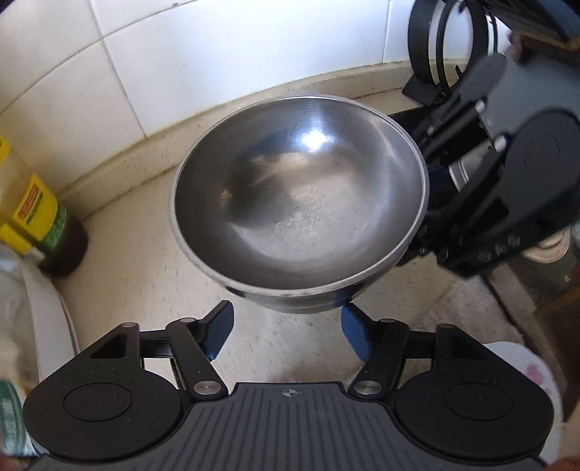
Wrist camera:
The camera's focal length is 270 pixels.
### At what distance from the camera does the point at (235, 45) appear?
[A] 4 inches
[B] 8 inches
B

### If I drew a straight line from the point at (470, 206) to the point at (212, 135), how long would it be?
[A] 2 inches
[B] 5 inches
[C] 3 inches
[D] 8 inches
B

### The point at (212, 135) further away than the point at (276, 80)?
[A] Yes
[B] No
B

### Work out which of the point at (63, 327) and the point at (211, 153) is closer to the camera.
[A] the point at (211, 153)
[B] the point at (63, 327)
A

